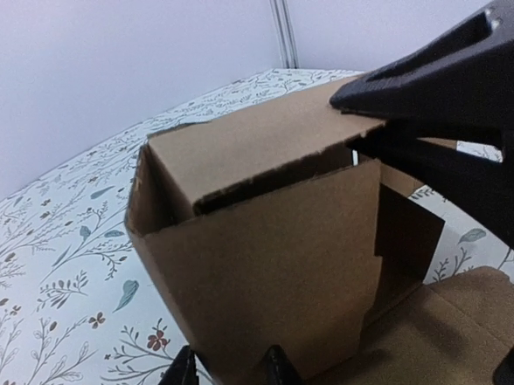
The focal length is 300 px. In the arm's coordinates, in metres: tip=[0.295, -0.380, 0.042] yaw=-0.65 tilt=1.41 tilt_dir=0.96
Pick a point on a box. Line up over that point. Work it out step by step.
Box: at (270, 242)
Where the gripper would land: (232, 358)
Offset right in the picture ≈ 0.019 m
Offset up in the picture ≈ 0.005 m
Picture right, in the arm's axes = (cos(yaw), sin(yaw)) = (cos(-0.65), sin(-0.65)) = (0.796, -0.605)
Picture up, in the arm's axes = (-sin(yaw), cos(yaw)) = (0.605, 0.796)
Move = offset right * picture right + offset up * picture up = 0.019 * (0.796, -0.605) + 0.005 * (0.605, 0.796) = (0.018, -0.008) m
Goal = tip + move = (0.295, -0.380) + (0.018, -0.008) = (0.313, -0.388) m
Distance to move = sqrt(0.018^2 + (-0.008)^2) = 0.01970 m
Lined up before the move (within 0.02 m)? 0.01970 < 0.02, so yes
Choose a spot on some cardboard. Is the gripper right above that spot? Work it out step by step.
Cardboard: at (427, 360)
Where the gripper would land: (232, 358)
Offset right in the picture ≈ 0.083 m
Offset up in the picture ≈ -0.001 m
Picture right, in the arm's axes = (cos(yaw), sin(yaw)) = (cos(-0.65), sin(-0.65)) = (0.796, -0.605)
Picture up, in the arm's axes = (-sin(yaw), cos(yaw)) = (0.605, 0.796)
Move = offset right * picture right + offset up * picture up = 0.083 * (0.796, -0.605) + (-0.001) * (0.605, 0.796) = (0.065, -0.051) m
Goal = tip + move = (0.295, -0.380) + (0.065, -0.051) = (0.360, -0.431) m
Distance to move = sqrt(0.065^2 + (-0.051)^2) = 0.083 m
Lined up (within 0.02 m)? 0.083 >= 0.02, so no
